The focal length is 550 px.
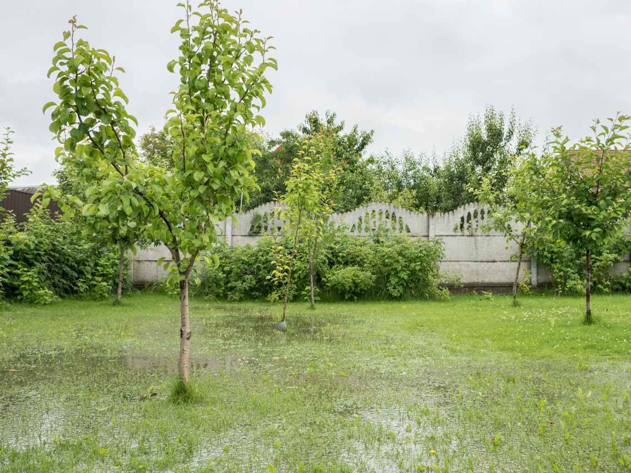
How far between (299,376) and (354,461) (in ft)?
7.37

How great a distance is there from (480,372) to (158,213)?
12.1ft

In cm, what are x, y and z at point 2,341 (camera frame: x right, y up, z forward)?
(-433, -145, 765)

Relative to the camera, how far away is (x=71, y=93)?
4.04 m

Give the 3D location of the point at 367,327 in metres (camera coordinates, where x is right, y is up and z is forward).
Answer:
(0.86, -1.50, 9.13)

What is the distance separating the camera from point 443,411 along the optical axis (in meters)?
4.50

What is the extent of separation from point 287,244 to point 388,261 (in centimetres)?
257

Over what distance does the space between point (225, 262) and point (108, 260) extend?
2917 millimetres

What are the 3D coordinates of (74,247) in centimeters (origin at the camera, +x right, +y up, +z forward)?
(-578, -25, 1327)

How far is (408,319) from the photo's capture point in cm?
989

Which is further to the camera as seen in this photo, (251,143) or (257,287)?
(257,287)

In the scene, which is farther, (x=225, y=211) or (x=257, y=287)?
(x=257, y=287)

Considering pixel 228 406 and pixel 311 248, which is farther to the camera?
pixel 311 248

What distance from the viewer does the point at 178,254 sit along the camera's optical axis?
16.3 feet

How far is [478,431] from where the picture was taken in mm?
3997

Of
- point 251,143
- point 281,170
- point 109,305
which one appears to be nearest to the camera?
point 251,143

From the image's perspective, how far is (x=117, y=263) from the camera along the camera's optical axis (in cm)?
1410

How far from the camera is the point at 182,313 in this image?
4.99 meters

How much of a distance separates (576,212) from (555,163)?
2.58ft

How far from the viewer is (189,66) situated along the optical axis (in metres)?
4.71

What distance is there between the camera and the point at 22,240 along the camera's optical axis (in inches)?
470

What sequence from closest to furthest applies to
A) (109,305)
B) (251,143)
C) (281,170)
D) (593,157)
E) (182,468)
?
(182,468), (251,143), (593,157), (109,305), (281,170)

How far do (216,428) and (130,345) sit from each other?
3835mm
